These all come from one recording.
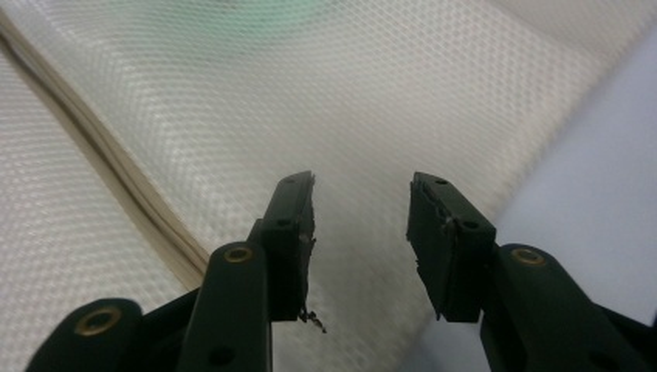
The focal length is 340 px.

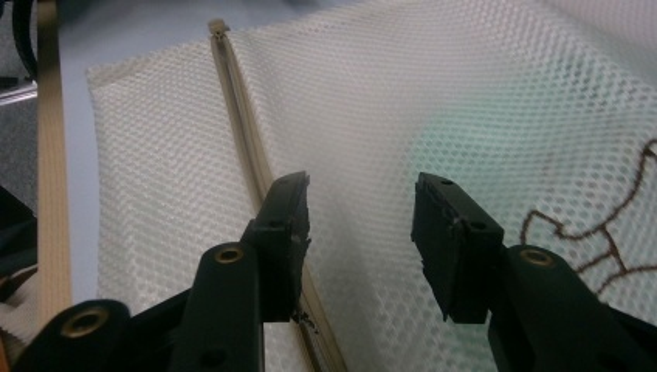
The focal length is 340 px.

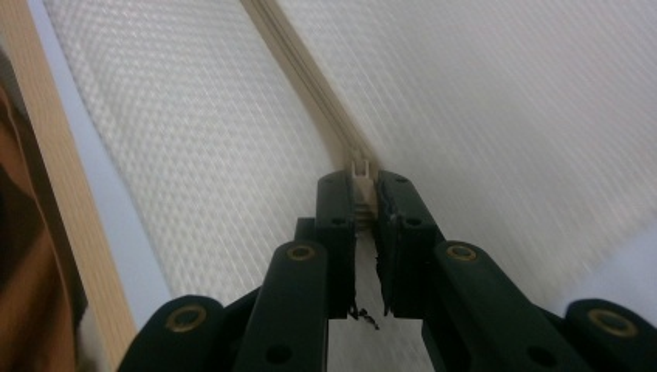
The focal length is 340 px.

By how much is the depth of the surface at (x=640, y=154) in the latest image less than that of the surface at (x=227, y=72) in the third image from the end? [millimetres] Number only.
37
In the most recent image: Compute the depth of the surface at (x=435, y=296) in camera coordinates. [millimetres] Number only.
70
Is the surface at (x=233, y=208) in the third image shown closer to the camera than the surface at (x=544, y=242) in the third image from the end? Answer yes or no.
Yes.
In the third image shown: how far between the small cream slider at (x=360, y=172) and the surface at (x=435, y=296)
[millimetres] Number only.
50
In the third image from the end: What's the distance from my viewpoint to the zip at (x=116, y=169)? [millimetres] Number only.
147
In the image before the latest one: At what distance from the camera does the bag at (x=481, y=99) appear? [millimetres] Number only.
174
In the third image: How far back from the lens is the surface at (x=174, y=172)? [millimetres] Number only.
116
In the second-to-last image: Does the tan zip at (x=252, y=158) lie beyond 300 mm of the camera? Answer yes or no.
No.
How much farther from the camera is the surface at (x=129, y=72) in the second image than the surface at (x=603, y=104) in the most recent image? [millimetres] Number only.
47
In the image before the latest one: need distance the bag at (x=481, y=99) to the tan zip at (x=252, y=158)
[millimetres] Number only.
121
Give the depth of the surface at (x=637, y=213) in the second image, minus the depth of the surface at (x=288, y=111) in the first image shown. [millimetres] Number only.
-43
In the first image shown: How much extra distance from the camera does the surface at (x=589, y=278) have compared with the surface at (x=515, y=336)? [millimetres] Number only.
69
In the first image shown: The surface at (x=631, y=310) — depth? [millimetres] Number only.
121
